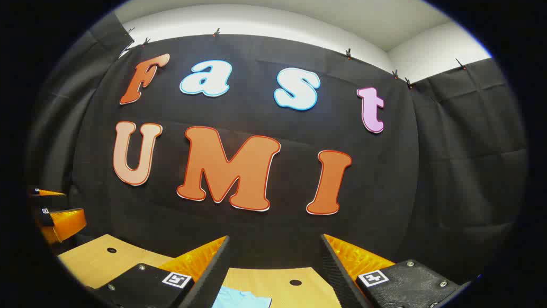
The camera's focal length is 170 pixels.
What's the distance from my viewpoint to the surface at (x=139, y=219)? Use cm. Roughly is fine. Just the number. 49
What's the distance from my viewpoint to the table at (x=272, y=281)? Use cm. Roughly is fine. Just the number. 51
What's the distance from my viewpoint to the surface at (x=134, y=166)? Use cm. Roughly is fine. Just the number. 53
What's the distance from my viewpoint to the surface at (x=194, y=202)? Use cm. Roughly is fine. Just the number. 55
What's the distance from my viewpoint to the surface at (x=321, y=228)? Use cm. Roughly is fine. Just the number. 63
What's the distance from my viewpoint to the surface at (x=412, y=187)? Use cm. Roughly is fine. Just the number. 74
